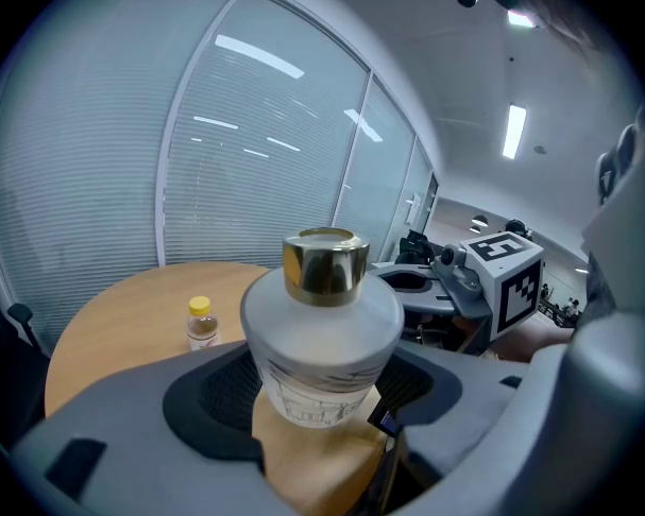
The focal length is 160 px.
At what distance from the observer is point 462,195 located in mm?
2713

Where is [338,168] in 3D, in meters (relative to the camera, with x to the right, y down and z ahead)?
(0.119, -0.660, 1.095)

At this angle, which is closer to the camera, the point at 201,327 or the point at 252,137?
the point at 201,327

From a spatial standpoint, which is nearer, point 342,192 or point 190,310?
point 190,310

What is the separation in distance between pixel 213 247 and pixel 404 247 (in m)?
2.228

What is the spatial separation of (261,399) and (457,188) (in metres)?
4.345

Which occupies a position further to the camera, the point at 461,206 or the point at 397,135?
the point at 461,206

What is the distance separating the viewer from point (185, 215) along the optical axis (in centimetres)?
60.1

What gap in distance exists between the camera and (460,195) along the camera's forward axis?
8.999 ft

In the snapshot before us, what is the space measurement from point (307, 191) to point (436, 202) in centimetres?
355.4

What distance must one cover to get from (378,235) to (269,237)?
1343 millimetres

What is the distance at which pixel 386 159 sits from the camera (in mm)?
1416

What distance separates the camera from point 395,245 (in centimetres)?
234.5

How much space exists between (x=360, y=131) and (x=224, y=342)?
1.534 m

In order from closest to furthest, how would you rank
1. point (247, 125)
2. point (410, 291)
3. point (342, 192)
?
1. point (410, 291)
2. point (247, 125)
3. point (342, 192)

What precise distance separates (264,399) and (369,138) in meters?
1.674

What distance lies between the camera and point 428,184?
249.9cm

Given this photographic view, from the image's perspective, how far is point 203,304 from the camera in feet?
0.835

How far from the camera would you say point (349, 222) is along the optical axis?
1399 mm

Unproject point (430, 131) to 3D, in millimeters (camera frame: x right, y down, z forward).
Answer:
(1662, -1954, 1830)

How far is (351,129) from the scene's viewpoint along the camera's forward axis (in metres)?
1.013

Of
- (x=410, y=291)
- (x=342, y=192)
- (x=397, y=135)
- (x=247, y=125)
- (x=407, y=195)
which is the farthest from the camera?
(x=407, y=195)

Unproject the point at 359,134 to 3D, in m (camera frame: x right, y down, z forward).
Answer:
(0.296, -0.977, 1.078)
